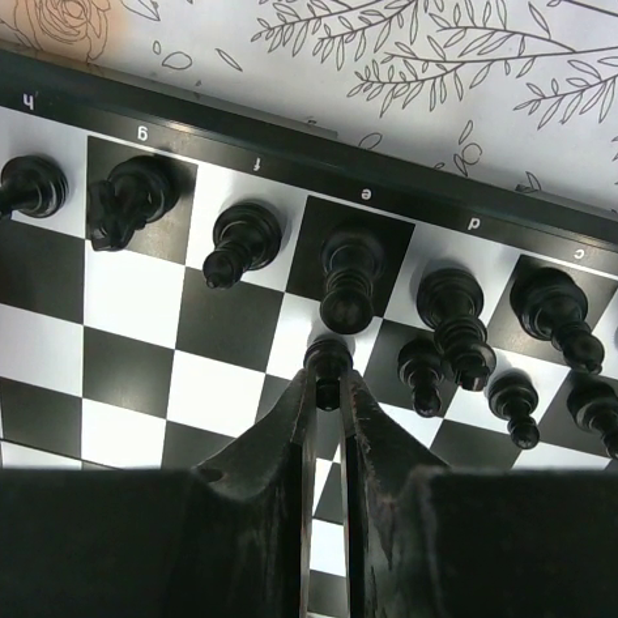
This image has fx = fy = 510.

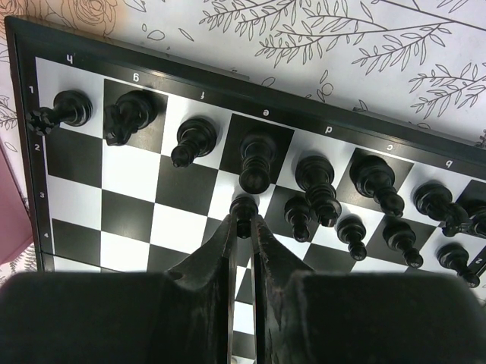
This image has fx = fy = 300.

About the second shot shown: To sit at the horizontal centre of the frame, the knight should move right.
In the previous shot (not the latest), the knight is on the left.
